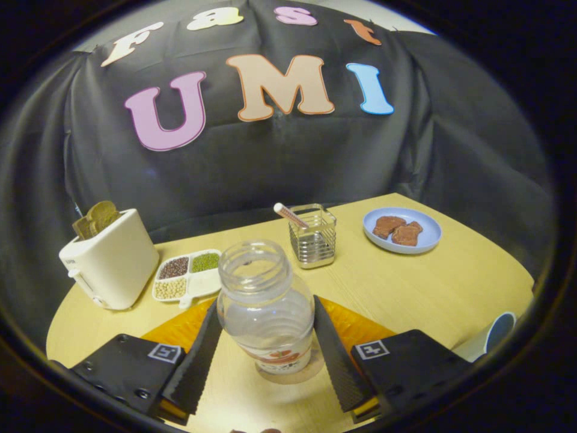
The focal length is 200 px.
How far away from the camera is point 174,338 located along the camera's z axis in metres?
0.07

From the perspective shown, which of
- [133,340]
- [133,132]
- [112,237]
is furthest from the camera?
[133,132]

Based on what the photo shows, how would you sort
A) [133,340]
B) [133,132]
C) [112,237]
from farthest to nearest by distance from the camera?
1. [133,132]
2. [112,237]
3. [133,340]

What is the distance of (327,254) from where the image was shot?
0.30 m

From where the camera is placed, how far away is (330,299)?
244 millimetres

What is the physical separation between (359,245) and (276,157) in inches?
14.92

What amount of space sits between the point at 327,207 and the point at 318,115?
35.5cm

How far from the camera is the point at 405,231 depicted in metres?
0.37

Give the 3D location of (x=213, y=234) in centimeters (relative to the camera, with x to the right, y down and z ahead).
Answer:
(-18.6, 5.1, 46.0)

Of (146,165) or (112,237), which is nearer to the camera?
(112,237)

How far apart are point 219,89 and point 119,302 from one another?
25.60 inches

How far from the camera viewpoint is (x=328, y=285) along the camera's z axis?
270 mm

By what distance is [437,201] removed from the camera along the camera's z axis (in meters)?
0.85

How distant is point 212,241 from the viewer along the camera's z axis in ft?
1.41

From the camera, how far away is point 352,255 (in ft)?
1.09

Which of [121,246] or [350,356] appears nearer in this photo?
[350,356]

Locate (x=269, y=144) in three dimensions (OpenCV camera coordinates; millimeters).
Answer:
(-52, -244, 545)

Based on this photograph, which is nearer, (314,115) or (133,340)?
(133,340)

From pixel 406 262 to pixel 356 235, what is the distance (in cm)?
12.7

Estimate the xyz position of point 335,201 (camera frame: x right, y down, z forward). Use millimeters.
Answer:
(164, -60, 678)

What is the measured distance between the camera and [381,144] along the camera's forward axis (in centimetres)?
63.5

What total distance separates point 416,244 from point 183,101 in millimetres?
728

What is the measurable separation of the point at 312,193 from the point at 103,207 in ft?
1.92
